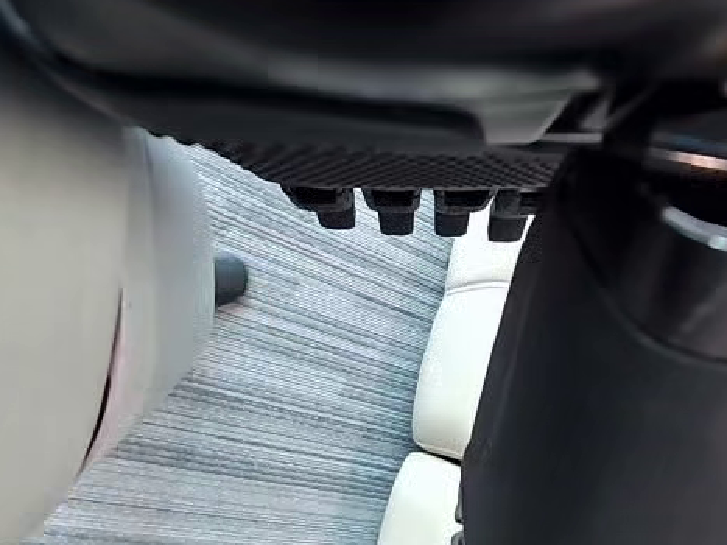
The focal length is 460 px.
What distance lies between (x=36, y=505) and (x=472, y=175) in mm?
167

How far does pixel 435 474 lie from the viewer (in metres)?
0.57

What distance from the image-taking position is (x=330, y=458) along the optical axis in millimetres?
650

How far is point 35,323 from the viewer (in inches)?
5.11

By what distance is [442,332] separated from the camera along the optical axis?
0.61m

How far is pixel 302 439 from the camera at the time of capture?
0.64 metres

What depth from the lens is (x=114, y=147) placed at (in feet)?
0.48

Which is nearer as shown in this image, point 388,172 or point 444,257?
point 388,172

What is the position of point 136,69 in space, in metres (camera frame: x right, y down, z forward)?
(-0.024, -0.022, 0.055)

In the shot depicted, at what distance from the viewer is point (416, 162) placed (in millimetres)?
76

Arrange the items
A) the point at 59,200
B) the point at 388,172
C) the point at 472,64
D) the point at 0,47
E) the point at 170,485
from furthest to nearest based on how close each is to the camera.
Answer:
the point at 170,485 → the point at 59,200 → the point at 0,47 → the point at 388,172 → the point at 472,64

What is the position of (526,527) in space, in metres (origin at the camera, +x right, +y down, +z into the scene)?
(0.022, 0.034, 0.058)

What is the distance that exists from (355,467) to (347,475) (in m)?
0.01

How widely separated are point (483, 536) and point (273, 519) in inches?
24.60

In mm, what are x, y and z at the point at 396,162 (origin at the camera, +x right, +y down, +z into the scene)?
(6, -18, 78)

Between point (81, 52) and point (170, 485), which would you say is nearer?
point (81, 52)

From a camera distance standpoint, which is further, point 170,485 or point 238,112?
point 170,485

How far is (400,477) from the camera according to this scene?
0.61 m

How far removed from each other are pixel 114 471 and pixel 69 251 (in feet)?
1.64

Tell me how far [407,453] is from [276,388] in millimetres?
225

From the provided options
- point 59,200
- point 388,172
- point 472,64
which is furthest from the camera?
point 59,200

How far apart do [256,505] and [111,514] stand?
0.15m

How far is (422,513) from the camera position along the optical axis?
556mm
